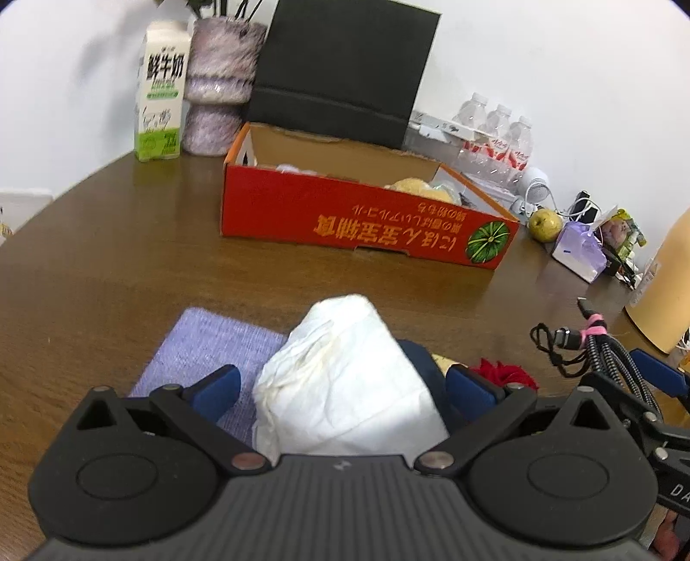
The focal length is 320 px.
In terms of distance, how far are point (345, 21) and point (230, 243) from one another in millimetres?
387

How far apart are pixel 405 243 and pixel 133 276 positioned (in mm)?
253

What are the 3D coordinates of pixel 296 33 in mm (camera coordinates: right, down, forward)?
(-71, -385, 370)

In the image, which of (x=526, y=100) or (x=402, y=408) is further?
(x=526, y=100)

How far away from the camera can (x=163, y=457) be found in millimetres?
53

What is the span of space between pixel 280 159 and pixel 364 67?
0.645 ft

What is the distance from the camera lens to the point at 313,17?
0.355 metres

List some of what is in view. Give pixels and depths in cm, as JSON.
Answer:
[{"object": "lavender woven mat", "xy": [207, 350], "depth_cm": 16.8}, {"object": "brown wooden table", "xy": [108, 259], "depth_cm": 21.6}]

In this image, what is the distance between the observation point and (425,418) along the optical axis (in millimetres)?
117

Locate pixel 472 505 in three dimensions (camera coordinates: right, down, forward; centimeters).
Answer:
(2.4, 4.0, 4.5)

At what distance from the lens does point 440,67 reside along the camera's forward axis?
496 mm

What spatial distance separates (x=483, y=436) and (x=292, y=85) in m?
0.508

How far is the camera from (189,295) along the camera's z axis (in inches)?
8.31

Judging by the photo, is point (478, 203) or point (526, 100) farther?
point (526, 100)

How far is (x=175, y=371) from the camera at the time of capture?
15.1 cm

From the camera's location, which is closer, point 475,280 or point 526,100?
point 475,280

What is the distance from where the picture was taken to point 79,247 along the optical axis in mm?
215

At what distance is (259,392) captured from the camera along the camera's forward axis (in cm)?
13.0
